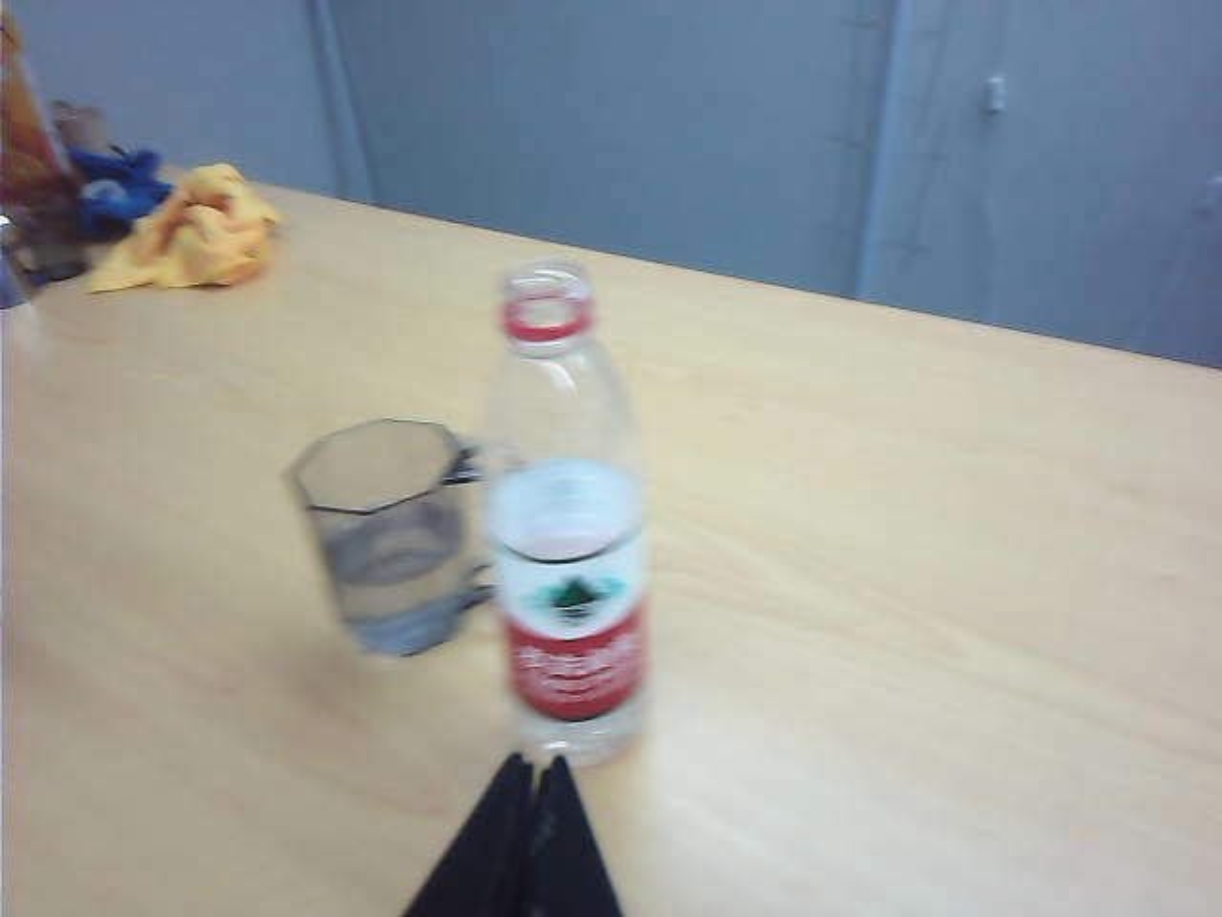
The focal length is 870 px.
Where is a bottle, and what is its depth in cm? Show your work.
Position in the image: (562, 463)
Edges: (485, 515), (642, 510)
Span in pixels = √((642 − 485)² + (515 − 510)²) = 157 px
Actual span ≈ 5.9 cm
Depth = focal length × actual span ÷ span in pixels = 870 × 5.9 ÷ 157 = 32.7 cm
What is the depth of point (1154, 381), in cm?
64.6
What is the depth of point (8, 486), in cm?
59.5
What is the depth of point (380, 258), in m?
0.907
